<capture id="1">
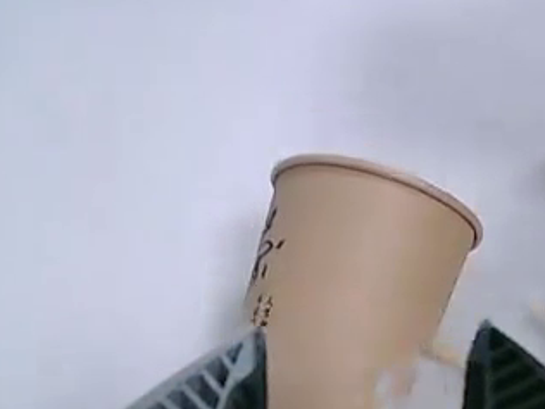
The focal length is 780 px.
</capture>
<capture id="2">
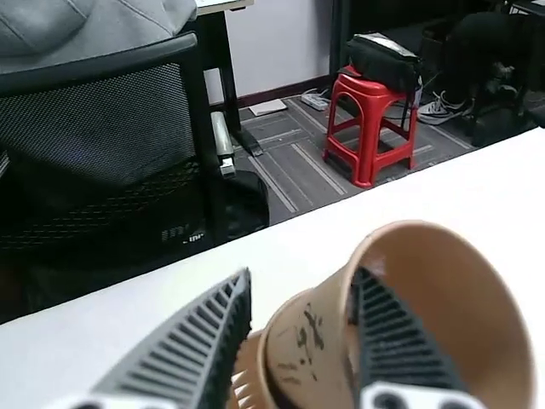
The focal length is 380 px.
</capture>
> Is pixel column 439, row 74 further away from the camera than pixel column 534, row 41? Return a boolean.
True
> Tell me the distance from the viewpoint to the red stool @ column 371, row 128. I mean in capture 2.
The red stool @ column 371, row 128 sits about 168.7 cm away.
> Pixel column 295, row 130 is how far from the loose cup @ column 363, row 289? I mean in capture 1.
Somewhere around 13.6 cm.
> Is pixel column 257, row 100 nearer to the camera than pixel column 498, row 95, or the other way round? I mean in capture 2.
That would be pixel column 498, row 95.
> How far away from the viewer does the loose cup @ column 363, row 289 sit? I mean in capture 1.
About 22.0 cm from the camera.
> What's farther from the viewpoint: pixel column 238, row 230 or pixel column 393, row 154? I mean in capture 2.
It would be pixel column 393, row 154.
